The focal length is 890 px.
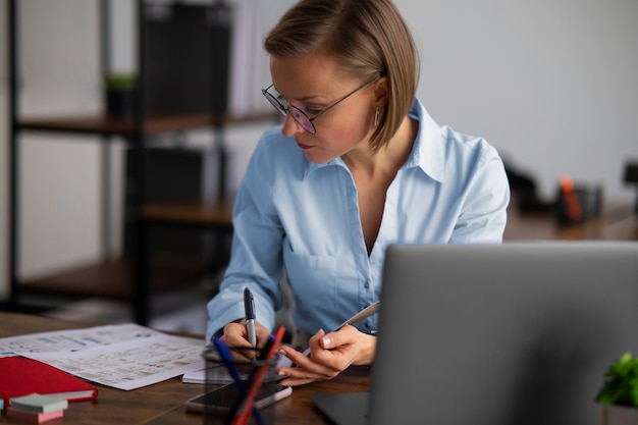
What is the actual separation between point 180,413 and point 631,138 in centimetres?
404

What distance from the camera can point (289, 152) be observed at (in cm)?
179

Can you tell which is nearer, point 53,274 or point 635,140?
point 53,274

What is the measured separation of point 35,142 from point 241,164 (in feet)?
3.67

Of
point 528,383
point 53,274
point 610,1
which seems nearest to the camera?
point 528,383

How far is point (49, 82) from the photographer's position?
14.8 ft

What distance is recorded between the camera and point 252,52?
4.08 meters

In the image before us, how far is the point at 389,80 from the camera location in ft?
5.30

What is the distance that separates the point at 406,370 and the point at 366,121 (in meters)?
0.70

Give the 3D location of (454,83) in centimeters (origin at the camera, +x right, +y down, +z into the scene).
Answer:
(76, -73, 500)

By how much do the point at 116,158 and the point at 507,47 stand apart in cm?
221

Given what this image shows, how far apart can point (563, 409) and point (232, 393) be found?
410 millimetres

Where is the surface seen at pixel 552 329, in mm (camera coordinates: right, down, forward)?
(279, 140, 1058)

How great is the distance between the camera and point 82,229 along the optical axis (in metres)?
4.79

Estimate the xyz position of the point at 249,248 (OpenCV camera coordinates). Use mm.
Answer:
(-140, 72, 1782)

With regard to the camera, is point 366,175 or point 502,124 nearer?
point 366,175

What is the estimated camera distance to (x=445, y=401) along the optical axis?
1050mm

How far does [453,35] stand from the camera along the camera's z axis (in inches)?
195

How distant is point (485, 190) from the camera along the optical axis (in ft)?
5.58

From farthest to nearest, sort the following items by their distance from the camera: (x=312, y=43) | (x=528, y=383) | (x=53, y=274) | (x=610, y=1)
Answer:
(x=610, y=1), (x=53, y=274), (x=312, y=43), (x=528, y=383)

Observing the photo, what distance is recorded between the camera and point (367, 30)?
158 centimetres

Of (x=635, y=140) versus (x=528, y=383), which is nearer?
(x=528, y=383)

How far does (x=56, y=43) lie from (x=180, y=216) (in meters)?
1.62
